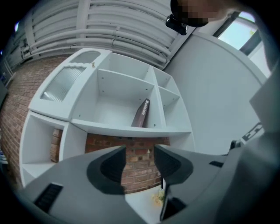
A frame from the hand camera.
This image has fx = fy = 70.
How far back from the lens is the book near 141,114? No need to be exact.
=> Roughly 0.39 metres
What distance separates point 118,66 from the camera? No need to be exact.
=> Roughly 0.57 metres
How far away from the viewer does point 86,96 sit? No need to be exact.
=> Roughly 0.27 metres
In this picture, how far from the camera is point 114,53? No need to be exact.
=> Roughly 0.46 metres
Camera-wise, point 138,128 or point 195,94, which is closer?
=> Point 138,128
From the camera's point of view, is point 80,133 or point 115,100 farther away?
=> Point 115,100
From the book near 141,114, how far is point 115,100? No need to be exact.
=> Roughly 0.29 metres
